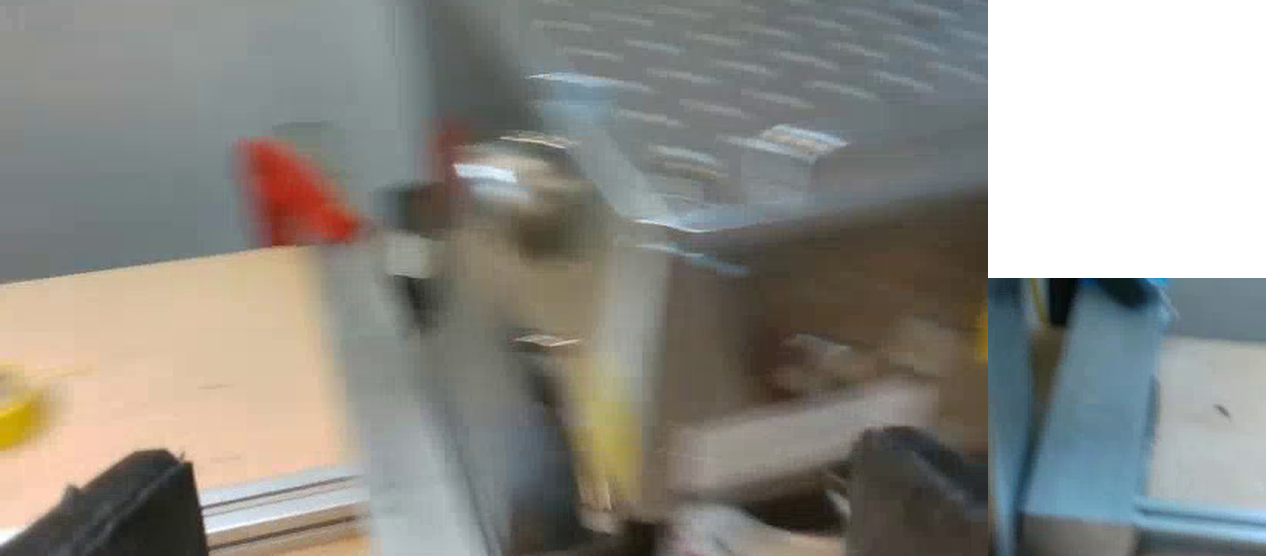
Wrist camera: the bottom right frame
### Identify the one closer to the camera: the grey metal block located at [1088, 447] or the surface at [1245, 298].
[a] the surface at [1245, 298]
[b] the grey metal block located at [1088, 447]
b

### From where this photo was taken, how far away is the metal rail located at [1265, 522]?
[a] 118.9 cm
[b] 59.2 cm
b

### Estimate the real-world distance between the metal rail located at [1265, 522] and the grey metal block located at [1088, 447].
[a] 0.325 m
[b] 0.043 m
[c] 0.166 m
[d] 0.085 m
c

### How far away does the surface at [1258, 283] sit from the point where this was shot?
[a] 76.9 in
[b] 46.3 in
b

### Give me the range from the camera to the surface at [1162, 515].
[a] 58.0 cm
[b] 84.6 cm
a

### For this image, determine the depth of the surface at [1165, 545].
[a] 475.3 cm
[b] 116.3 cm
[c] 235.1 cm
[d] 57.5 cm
d

